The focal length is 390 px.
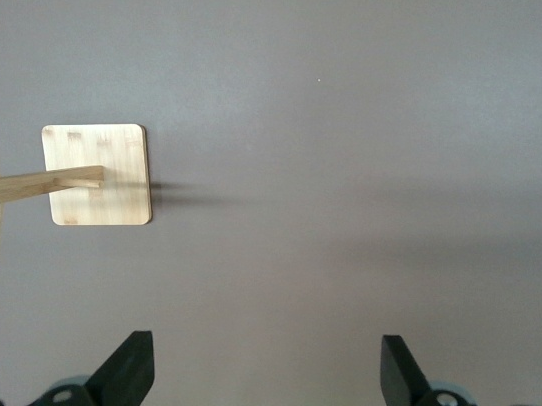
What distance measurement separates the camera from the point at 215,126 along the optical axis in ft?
2.022

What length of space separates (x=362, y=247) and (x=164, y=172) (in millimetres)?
344

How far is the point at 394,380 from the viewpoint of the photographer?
127 mm

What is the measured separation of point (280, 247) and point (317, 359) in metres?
0.212

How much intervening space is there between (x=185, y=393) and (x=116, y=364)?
649 millimetres

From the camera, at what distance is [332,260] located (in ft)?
2.091

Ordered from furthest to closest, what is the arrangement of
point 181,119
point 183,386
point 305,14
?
1. point 183,386
2. point 181,119
3. point 305,14

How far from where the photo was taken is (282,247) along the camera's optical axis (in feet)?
2.098

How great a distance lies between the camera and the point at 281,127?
60.9 centimetres

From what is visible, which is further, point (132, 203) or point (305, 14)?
point (132, 203)

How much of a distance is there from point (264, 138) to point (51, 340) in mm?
517

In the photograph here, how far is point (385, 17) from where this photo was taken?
57.2 cm

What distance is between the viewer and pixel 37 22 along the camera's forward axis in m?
0.610

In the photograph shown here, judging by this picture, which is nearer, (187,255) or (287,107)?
(287,107)

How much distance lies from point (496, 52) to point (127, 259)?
2.206ft

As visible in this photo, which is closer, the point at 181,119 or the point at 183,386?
the point at 181,119

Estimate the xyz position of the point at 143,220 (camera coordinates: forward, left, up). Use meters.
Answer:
(0.639, 0.206, -0.029)

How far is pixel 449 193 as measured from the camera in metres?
0.607

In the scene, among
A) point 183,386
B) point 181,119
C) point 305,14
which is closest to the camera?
point 305,14

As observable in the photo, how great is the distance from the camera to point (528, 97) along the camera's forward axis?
0.576m

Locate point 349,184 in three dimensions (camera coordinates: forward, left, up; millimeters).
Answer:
(615, -126, 29)

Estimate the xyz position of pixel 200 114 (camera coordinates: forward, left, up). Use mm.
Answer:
(615, 110, 138)

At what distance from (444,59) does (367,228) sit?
0.934 ft
